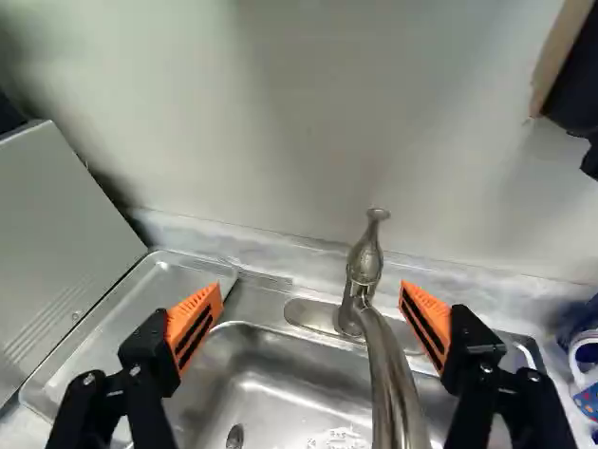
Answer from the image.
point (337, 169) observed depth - 32.7 centimeters.
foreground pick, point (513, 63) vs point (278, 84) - Point (513, 63).
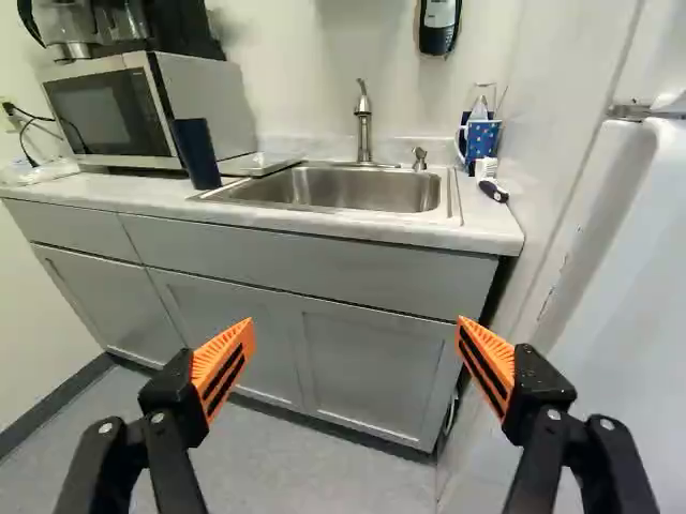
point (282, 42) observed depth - 86.6 centimeters.
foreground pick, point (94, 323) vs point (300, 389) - Point (300, 389).
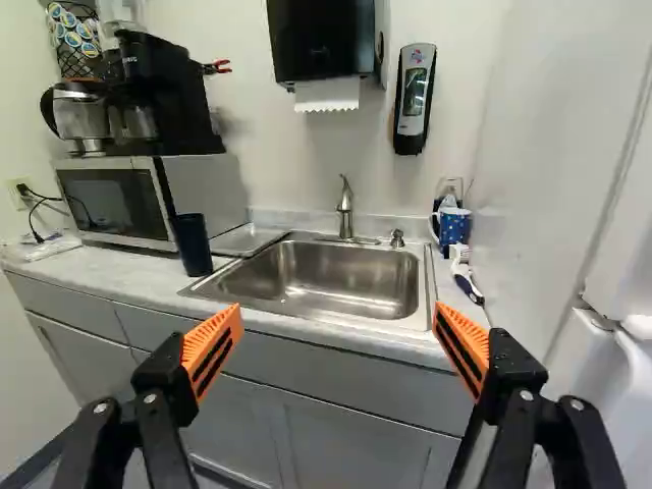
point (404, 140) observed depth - 75.5 centimeters.
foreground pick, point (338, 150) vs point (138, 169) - Point (138, 169).
